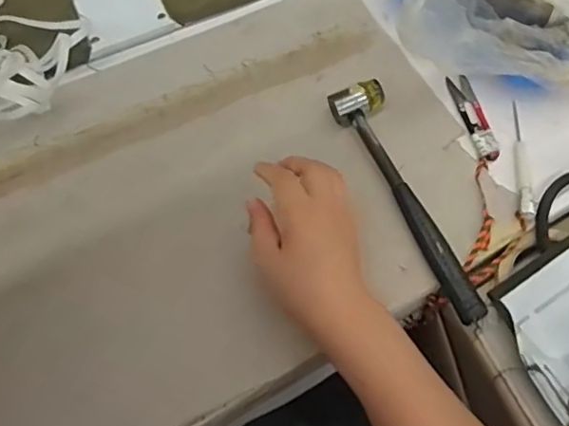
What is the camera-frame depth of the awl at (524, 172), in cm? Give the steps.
Edge pixels: (517, 103), (525, 226)
Physical span across the line of sight ≈ 11.5 cm
Span in the image = √((525 - 517)² + (226 - 103)²) = 123 px
Focal length ≈ 570 px
Depth = focal length × physical span / span in the image = 570 × 11.5 / 123 = 53.3 cm
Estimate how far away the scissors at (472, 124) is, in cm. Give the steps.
Edge pixels: (450, 78), (488, 163)
Physical span across the line of sight ≈ 9.1 cm
Span in the image = √((488 - 450)² + (163 - 78)²) = 93 px
Depth = focal length × physical span / span in the image = 570 × 9.1 / 93 = 55.8 cm
